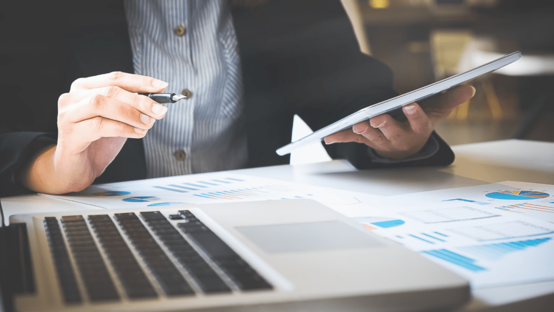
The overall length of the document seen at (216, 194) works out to 303 mm.
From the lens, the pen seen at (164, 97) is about 544 mm away.
